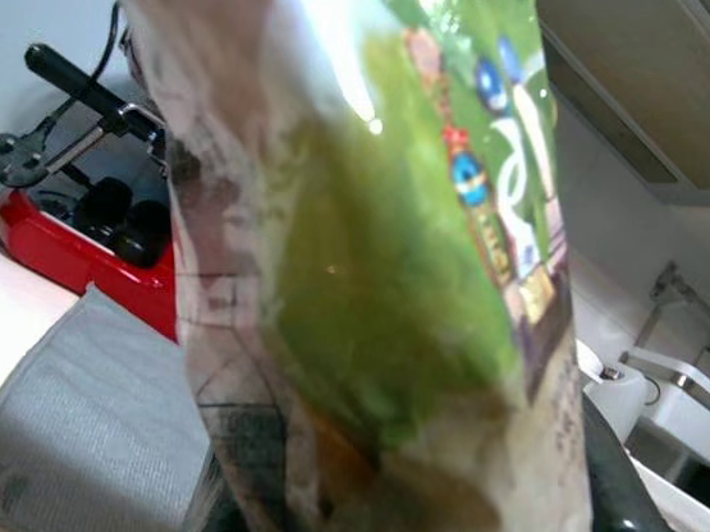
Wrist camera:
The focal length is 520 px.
<question>So how far away from us is the bag at (367, 239) in this picture in inches?</question>
<answer>Maybe 2.1 in.</answer>
<question>Please compare pixel (146, 324) and pixel (72, 384) and say which is nearer to the camera.</question>
<answer>Pixel (72, 384) is closest.</answer>
<question>Looking at this photo, would you say pixel (100, 524) is nearer to the camera than pixel (422, 288)?</question>
<answer>Nope.</answer>
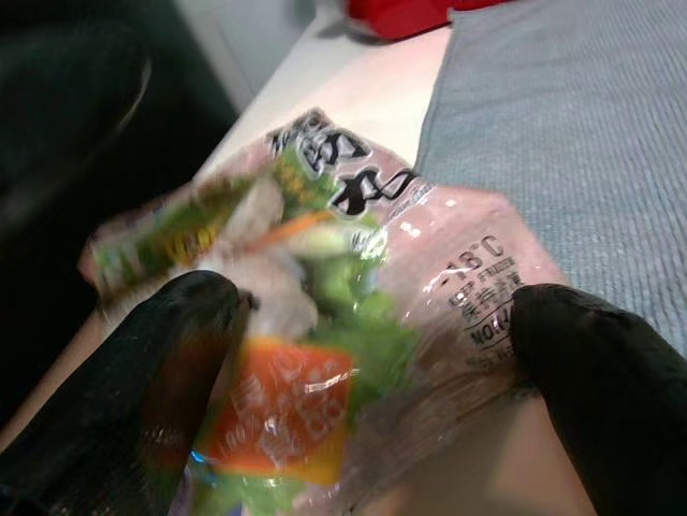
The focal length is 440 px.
<question>So how far away from us is pixel (550, 244) in this picture in inches?</question>
<answer>Maybe 4.6 in.</answer>
<question>Please compare pixel (436, 260) and pixel (495, 112) and say which is nearer to the camera.</question>
<answer>Pixel (436, 260) is closest.</answer>
<question>Looking at this photo, would you say pixel (87, 454) is nearer to the camera than pixel (452, 28)?</question>
<answer>Yep.</answer>
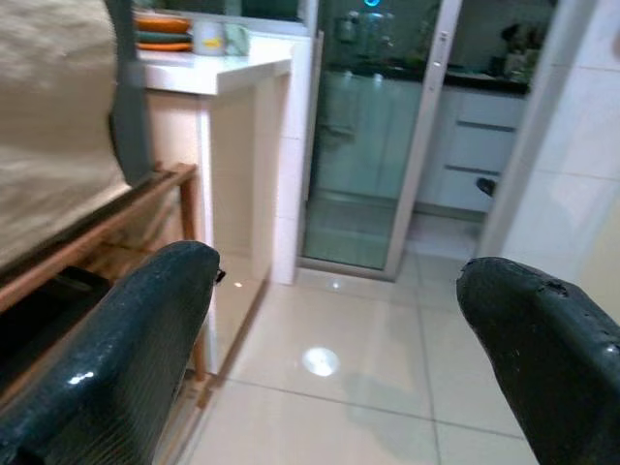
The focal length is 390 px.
<question>So how far away from us is pixel (555, 364) in this picture in inches?</question>
<answer>Maybe 2.7 in.</answer>
<question>Please compare pixel (600, 312) and pixel (36, 19) and say which is nearer to the camera.</question>
<answer>Pixel (600, 312) is closest.</answer>
<question>Looking at this photo, would you say pixel (606, 218) is nearer to the camera than pixel (28, 35)?</question>
<answer>Nope.</answer>
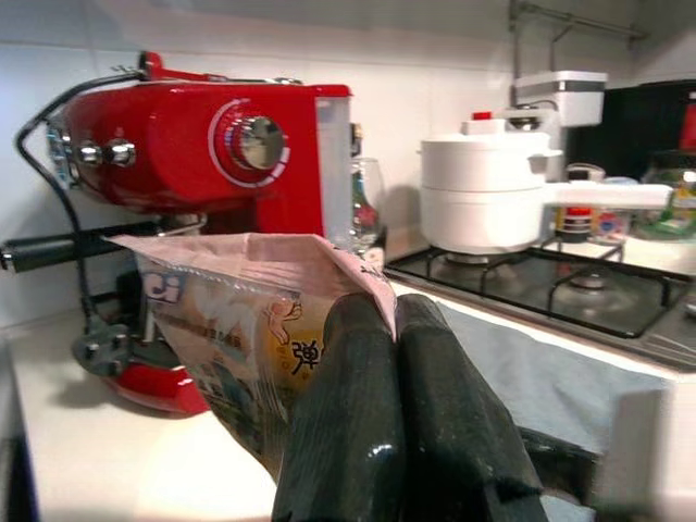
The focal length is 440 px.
<question>So how far away from us is the red coffee machine at (208, 143) in this picture in inches?</question>
<answer>Maybe 13.7 in.</answer>
<question>Please compare pixel (110, 182) and pixel (280, 300) and say which is nearer to the camera.</question>
<answer>Pixel (280, 300) is closest.</answer>
<question>Looking at this photo, would you say pixel (36, 434) is nearer to the camera than pixel (240, 280)?</question>
<answer>Nope.</answer>
